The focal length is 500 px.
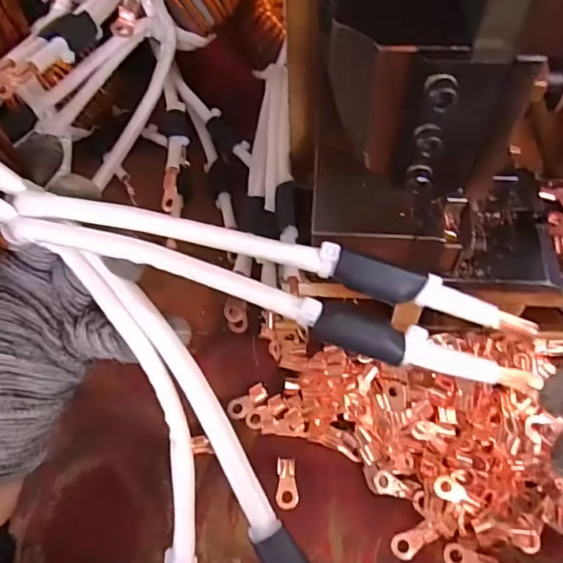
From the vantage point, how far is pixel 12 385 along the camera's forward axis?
0.712 feet

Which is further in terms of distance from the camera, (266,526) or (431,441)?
(431,441)

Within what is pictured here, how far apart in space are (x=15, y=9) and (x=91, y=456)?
0.32 metres

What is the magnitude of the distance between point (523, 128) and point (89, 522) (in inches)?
15.99

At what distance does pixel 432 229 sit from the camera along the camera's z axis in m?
0.24

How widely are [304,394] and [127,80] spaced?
11.60 inches

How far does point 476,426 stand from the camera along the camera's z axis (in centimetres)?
27.8

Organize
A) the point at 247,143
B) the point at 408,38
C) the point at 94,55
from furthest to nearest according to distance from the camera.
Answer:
1. the point at 247,143
2. the point at 94,55
3. the point at 408,38

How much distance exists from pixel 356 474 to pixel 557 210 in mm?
189

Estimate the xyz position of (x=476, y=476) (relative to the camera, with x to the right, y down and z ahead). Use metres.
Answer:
(0.102, 0.102, 0.263)

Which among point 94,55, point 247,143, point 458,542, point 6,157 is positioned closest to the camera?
point 6,157

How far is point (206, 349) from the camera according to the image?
1.062 feet

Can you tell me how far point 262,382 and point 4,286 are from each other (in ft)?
0.50

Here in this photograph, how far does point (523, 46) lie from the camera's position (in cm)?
15.2

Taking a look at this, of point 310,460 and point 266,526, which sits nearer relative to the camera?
point 266,526

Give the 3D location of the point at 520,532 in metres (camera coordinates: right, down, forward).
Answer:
(0.120, 0.126, 0.254)

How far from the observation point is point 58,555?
0.27 metres

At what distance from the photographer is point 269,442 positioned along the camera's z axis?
0.29m

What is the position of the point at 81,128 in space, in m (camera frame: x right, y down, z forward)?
(-0.157, -0.120, 0.395)

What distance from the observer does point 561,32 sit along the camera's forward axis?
148mm

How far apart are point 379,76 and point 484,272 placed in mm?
138

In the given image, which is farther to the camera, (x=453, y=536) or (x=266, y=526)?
(x=453, y=536)

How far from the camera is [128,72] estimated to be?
16.09 inches
